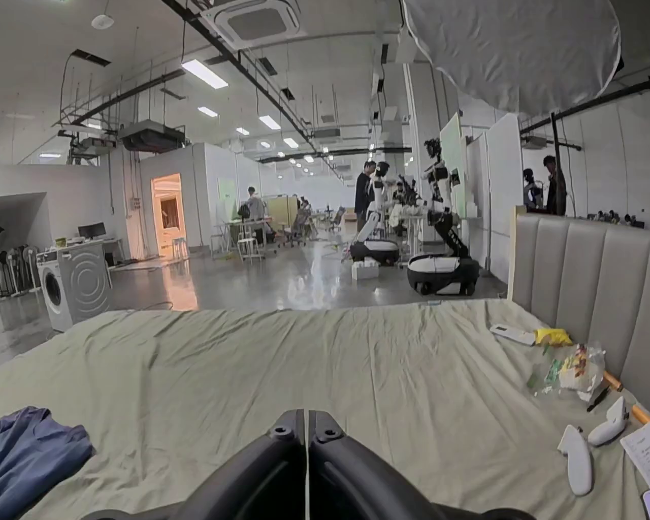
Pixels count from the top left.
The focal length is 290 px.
Which object lies further away from the lens, the spot at (84, 332) or the spot at (337, 147)?
Answer: Of the spot at (84, 332) and the spot at (337, 147), the one with the larger depth is the spot at (337, 147).
Looking at this photo, what's the depth of the spot at (289, 52), in cm?
Answer: The camera is separated from the spot at (289, 52) by 606cm.
Could you figure out which of the spot at (230, 301) and the spot at (275, 191) is farther away?
Answer: Measured from the camera, the farther of the spot at (230, 301) and the spot at (275, 191) is the spot at (275, 191).
Pick the nearer of the spot at (307, 167) and the spot at (89, 308).
Answer: Of the spot at (307, 167) and the spot at (89, 308), the shallower in depth is the spot at (89, 308).
how far away is the spot at (337, 147) from the spot at (289, 52)
Give it in cm.
Answer: The spot at (337, 147) lies at a distance from the spot at (289, 52) of about 290cm.
